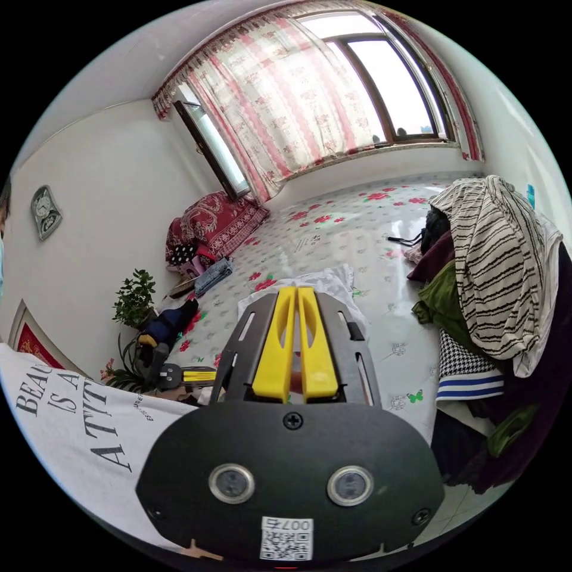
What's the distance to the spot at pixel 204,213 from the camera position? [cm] 168 cm or so.
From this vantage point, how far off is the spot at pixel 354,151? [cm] Looks like 159 cm.
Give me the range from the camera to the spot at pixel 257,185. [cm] That's 200 cm.
